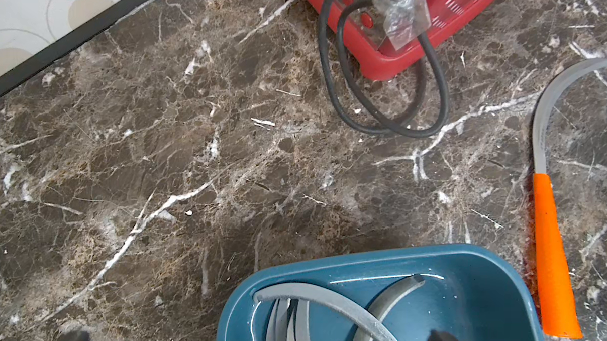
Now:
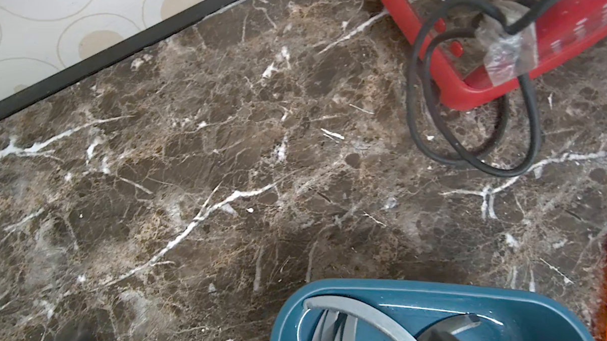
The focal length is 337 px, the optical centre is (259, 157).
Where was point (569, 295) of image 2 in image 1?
[500, 239]
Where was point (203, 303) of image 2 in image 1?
[151, 318]
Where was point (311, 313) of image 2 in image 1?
[263, 305]
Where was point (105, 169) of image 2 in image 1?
[27, 197]
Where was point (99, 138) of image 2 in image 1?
[16, 164]
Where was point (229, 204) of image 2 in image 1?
[166, 210]
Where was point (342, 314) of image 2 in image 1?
[293, 300]
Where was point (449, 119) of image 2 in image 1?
[373, 90]
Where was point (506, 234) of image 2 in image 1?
[438, 192]
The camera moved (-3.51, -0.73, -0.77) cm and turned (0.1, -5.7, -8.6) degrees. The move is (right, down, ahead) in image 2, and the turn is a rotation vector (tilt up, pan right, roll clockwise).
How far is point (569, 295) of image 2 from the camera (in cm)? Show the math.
Same point in image 1: (500, 239)
Lens distortion: small, but non-square pixels can throw off triangulation
Depth ≈ 32.2 cm
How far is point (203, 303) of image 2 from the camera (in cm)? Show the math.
Same point in image 1: (151, 318)
Lens distortion: small, but non-square pixels can throw off triangulation
Depth ≈ 34.0 cm
